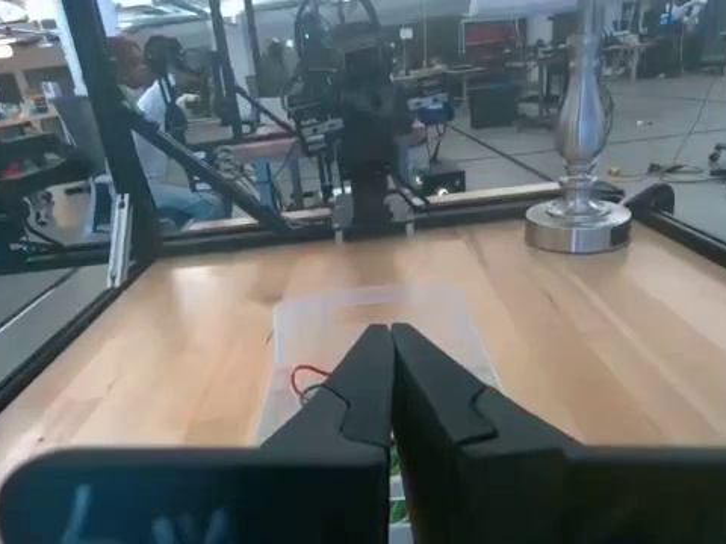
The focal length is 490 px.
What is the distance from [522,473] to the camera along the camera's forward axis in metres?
0.046

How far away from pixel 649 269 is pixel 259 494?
0.615 m

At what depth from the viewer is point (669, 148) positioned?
313.2 cm

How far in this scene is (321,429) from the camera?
0.062 meters

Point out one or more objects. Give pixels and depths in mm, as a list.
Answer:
- bin [318,336]: 486 mm

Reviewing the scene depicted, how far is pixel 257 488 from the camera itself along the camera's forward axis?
0.034 metres

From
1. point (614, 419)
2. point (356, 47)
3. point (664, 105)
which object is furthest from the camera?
point (664, 105)

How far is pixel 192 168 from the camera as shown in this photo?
73.8 centimetres

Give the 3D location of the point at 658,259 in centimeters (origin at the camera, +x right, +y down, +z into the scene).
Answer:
(34.2, -1.5, 57.8)

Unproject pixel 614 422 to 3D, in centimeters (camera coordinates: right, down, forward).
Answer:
(17.1, 10.2, 33.8)

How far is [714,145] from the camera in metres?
2.960

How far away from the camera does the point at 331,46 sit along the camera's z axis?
549mm

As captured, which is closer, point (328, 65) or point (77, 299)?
point (328, 65)

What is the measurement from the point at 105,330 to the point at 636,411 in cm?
52.3

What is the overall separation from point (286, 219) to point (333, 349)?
36.5 centimetres

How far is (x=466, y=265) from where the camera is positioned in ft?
2.037

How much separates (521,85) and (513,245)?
2.990 metres

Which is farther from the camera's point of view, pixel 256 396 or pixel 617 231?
pixel 617 231
